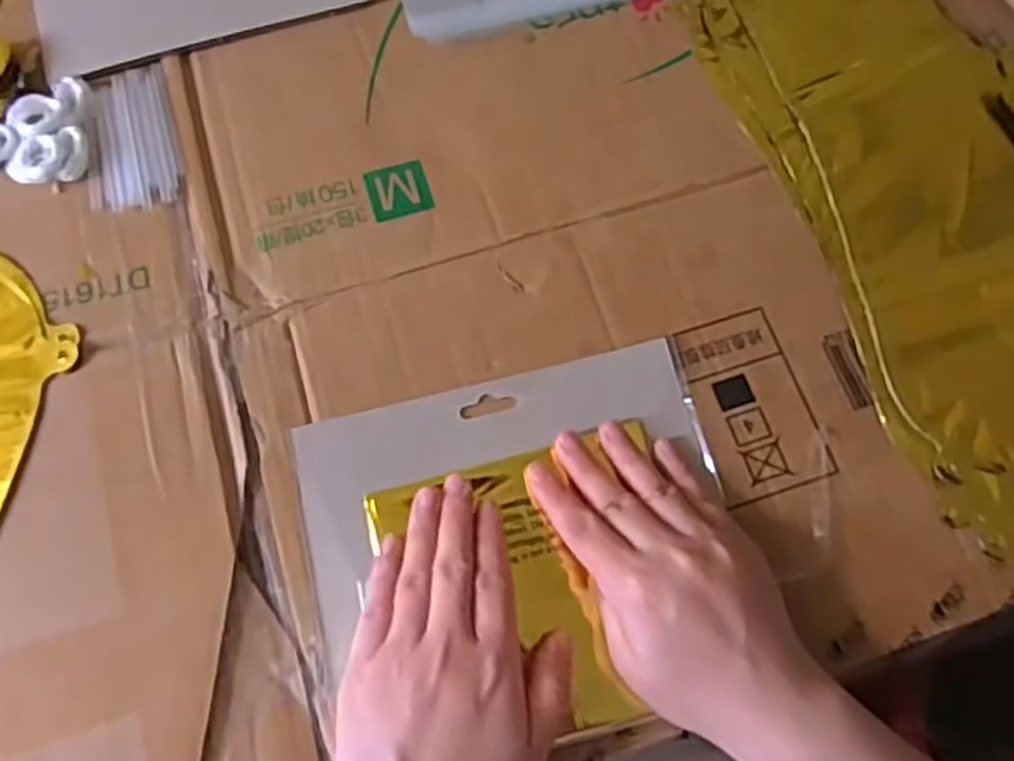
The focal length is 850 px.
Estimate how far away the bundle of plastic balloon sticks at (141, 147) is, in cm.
47.2
